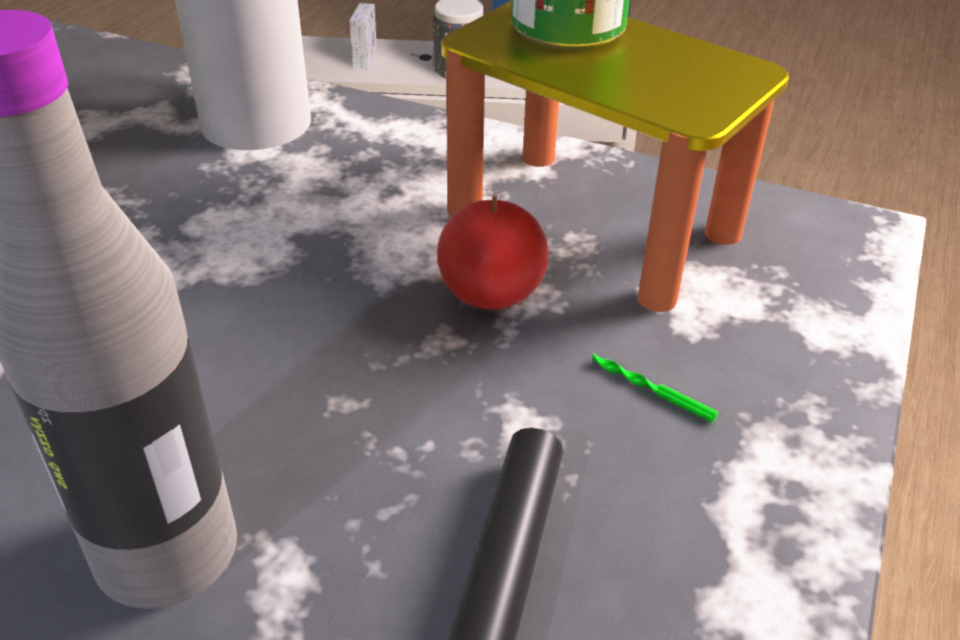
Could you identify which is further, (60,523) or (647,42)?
(647,42)

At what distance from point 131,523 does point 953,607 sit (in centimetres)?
141.8

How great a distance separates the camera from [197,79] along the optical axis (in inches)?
24.78

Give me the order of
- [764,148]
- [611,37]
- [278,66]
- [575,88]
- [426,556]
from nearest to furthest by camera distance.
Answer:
1. [426,556]
2. [575,88]
3. [611,37]
4. [278,66]
5. [764,148]

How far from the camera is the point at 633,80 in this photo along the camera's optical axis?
49.9cm

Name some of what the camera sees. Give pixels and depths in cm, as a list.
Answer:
- bottle (100,349): 29.7 cm

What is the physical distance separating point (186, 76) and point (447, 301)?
13.23 inches

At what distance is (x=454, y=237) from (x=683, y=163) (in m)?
0.12

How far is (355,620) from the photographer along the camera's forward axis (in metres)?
0.38

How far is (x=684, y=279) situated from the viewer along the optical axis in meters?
0.55

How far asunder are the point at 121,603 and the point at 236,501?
0.06 meters

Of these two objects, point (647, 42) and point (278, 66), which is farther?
point (278, 66)

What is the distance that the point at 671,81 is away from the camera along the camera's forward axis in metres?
0.50

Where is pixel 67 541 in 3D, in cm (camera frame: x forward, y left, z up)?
(40.9, 17.7, -9.5)

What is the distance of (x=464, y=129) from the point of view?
551mm

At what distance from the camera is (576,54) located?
20.52 inches

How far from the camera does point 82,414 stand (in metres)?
0.31

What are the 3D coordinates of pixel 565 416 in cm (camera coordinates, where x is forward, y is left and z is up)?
(46.9, -4.2, -4.7)
